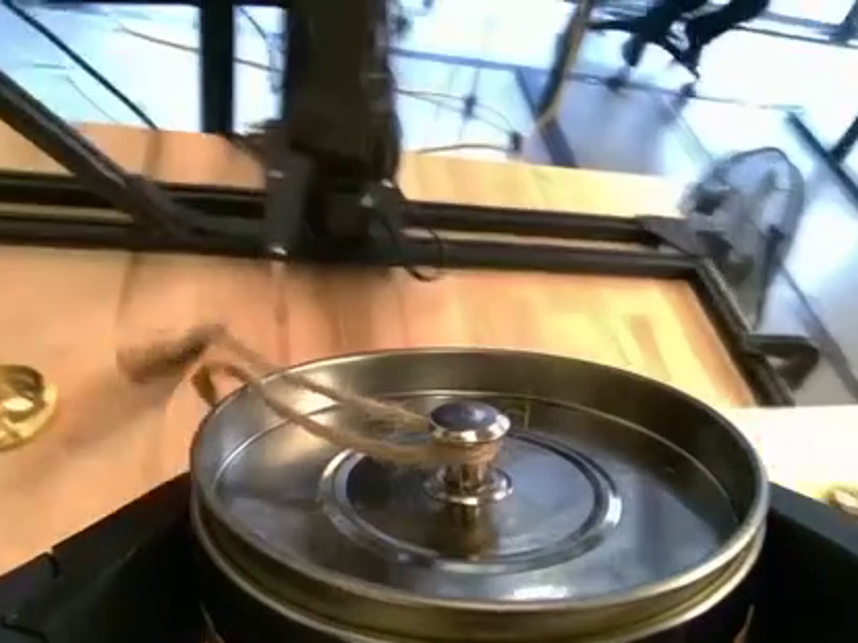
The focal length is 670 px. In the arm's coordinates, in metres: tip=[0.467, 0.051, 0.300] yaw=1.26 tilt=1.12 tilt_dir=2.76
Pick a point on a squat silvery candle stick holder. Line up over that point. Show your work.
Squat silvery candle stick holder: pixel (471, 519)
Spot straight below the gripper: (475, 486)
Error right in the picture: about -0.005 m
Error up in the picture: about -0.016 m
Picture right, in the arm's axes = (cos(yaw), sin(yaw)) = (cos(1.26), sin(1.26)) = (0.306, 0.952)
Picture up, in the arm's axes = (-sin(yaw), cos(yaw)) = (-0.952, 0.306)
Move = error right * picture right + error up * picture up = -0.005 * (0.306, 0.952) + (-0.016) * (-0.952, 0.306) = (0.014, -0.010) m
New position = tip + move = (0.467, 0.051) + (0.014, -0.010) = (0.481, 0.041) m
Length of the move = sqrt(0.014^2 + (-0.010)^2) = 0.017 m
Already lined up (within 0.02 m)? 0.017 < 0.02, so yes
